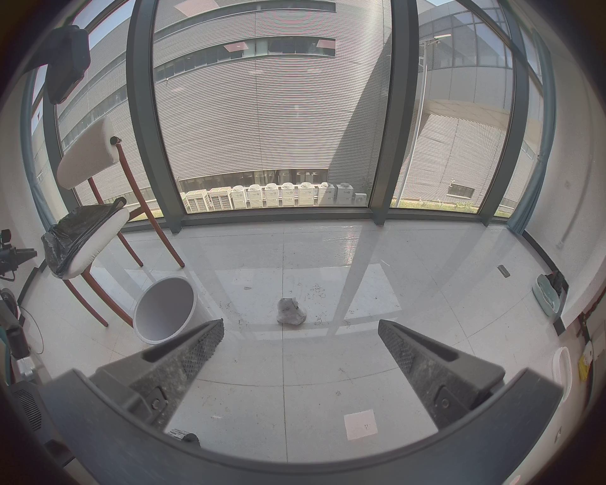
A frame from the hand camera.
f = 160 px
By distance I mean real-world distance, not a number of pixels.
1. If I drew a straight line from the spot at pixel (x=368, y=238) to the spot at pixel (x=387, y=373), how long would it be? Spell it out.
seventy-five centimetres
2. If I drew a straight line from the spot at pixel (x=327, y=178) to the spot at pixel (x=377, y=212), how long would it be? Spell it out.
forty-two centimetres
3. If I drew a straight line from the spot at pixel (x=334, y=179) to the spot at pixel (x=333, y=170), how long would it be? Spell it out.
six centimetres
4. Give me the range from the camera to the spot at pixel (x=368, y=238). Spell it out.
ninety-nine centimetres
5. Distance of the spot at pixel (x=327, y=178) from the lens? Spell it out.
one hundred four centimetres
